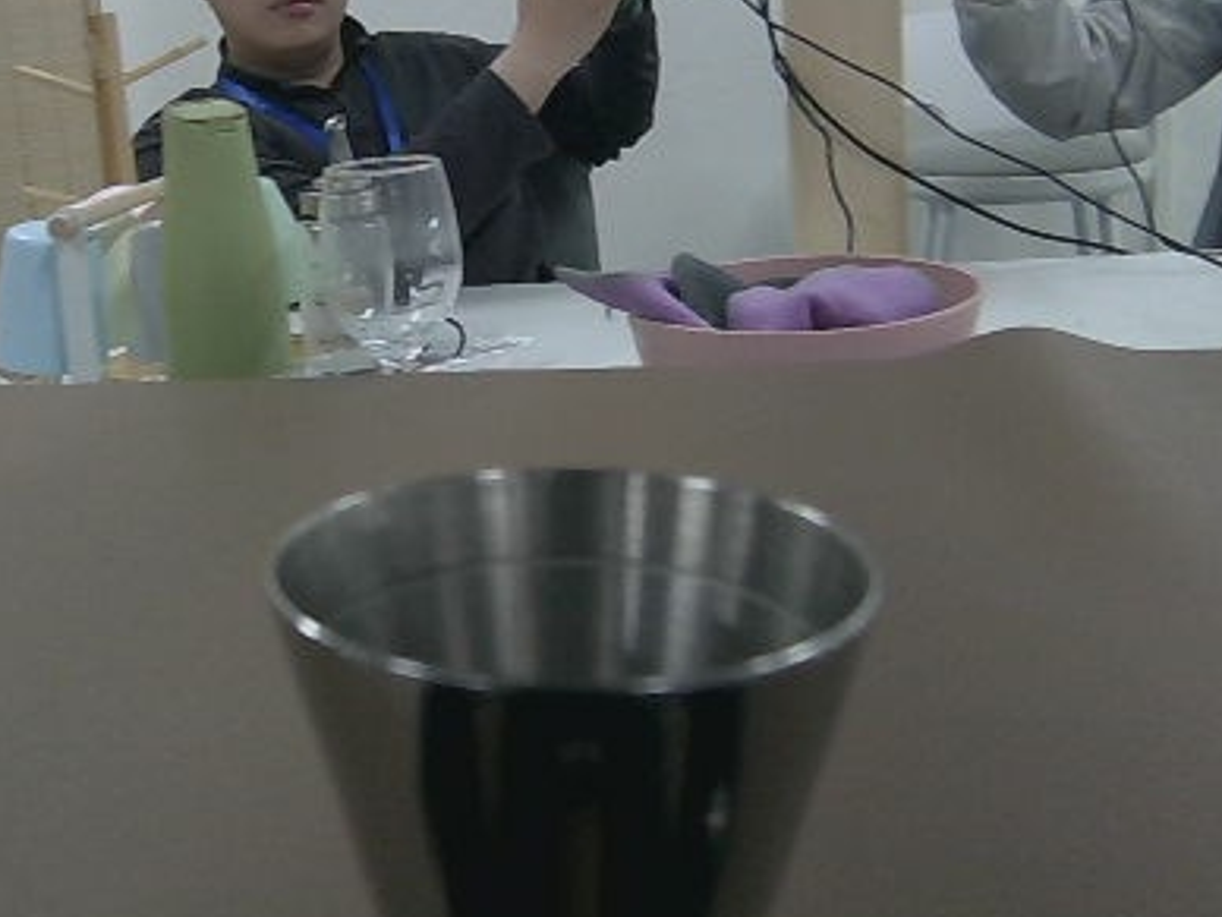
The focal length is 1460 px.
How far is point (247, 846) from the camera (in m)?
0.327
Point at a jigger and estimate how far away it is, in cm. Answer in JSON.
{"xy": [618, 795], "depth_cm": 13.7}
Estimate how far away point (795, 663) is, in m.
0.141
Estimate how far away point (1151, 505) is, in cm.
46.2
